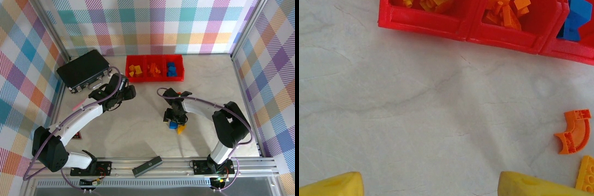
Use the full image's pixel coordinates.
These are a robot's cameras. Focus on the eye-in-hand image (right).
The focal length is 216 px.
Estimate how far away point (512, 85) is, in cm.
33.5
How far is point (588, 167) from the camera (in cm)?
32.3
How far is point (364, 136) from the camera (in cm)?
25.9
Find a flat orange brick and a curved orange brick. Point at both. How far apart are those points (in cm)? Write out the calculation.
Flat orange brick: pixel (590, 174), depth ~ 32.3 cm
Curved orange brick: pixel (574, 137), depth ~ 32.9 cm
Gap across the image ~ 6.0 cm
Depth gap = 32.9 - 32.3 = 0.6 cm
Distance = sqrt(gap across the image**2 + depth gap**2) = sqrt(6.0**2 + 0.6**2) = 6.0 cm
